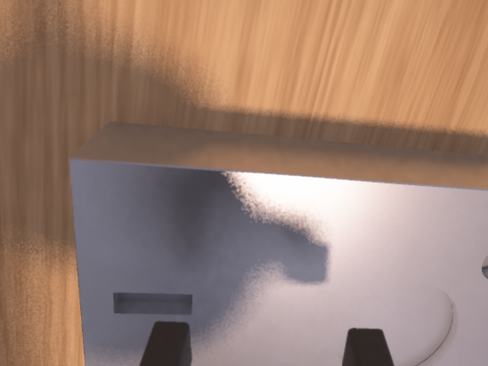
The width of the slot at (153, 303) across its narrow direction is 0.9 cm.
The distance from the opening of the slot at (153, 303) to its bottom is 0.7 cm.
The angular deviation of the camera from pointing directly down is 20°.
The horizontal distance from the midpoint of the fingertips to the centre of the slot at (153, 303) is 3.5 cm.
